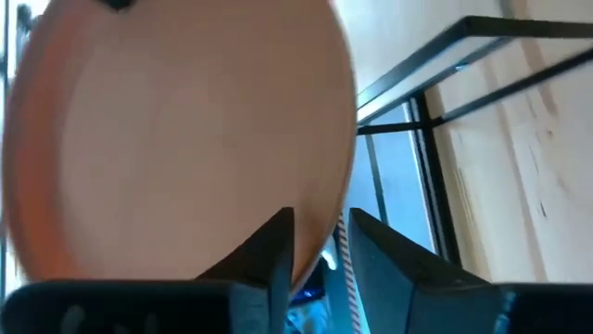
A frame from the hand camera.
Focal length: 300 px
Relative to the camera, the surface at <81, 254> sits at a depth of 0.14 m.
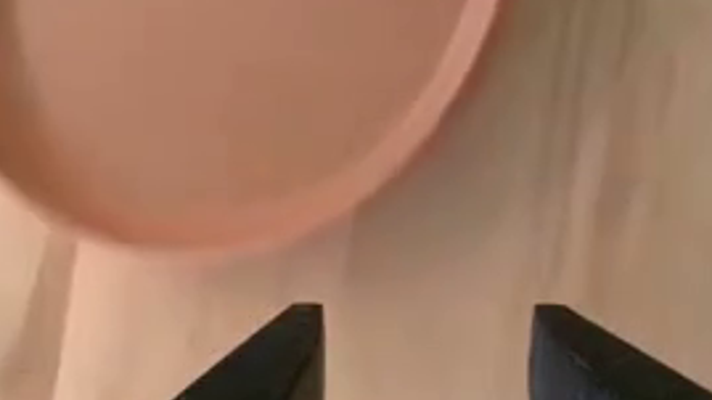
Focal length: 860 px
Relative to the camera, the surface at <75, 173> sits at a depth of 0.27 m.
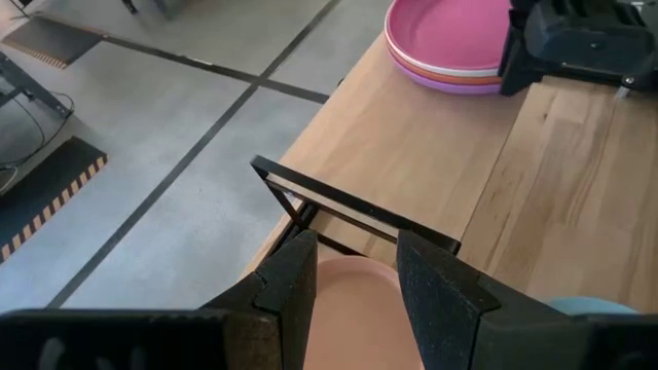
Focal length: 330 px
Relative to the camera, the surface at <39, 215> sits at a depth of 1.91 m.
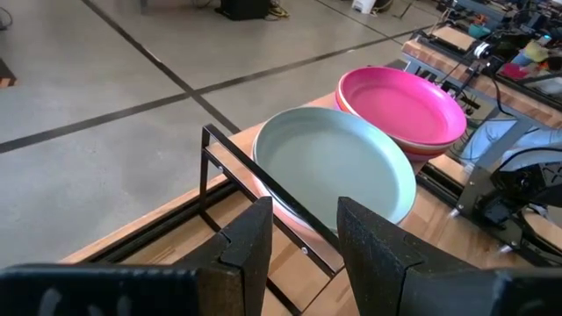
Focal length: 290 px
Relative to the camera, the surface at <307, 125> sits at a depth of 0.36 m.
